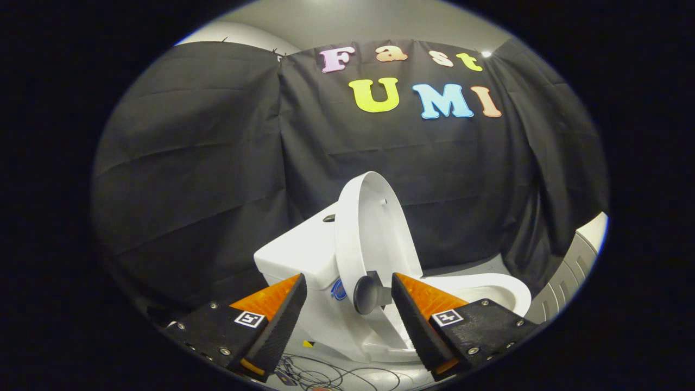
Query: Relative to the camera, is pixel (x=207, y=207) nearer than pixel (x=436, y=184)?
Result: yes
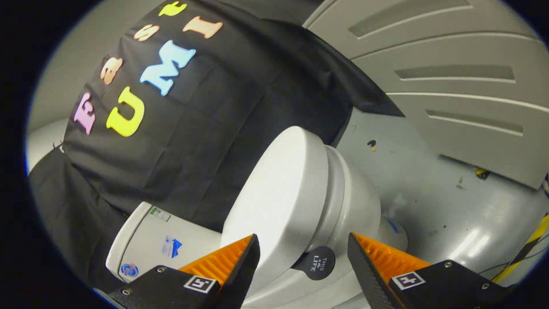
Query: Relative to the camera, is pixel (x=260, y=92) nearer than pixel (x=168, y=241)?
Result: no
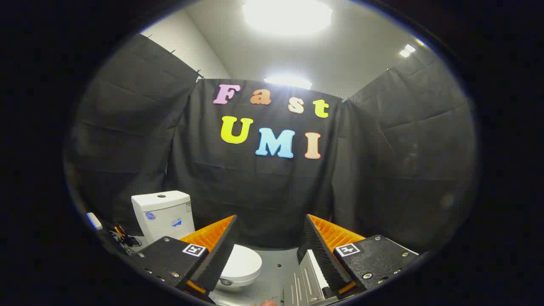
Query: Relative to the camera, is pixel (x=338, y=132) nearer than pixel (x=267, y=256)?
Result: no
